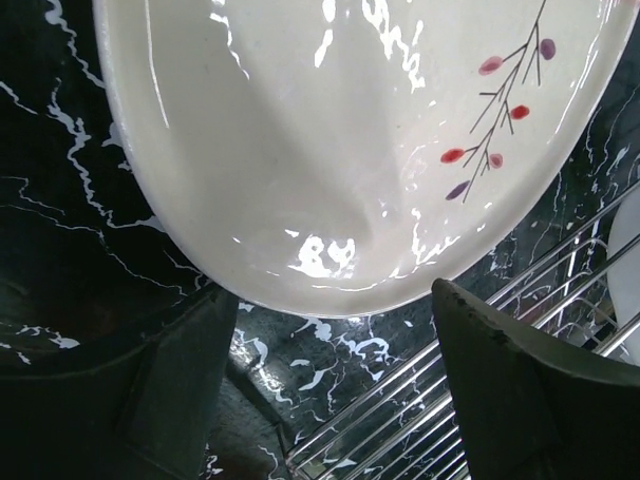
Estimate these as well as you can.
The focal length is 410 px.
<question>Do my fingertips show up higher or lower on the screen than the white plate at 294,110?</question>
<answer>Lower</answer>
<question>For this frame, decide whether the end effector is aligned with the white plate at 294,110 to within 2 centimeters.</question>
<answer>No</answer>
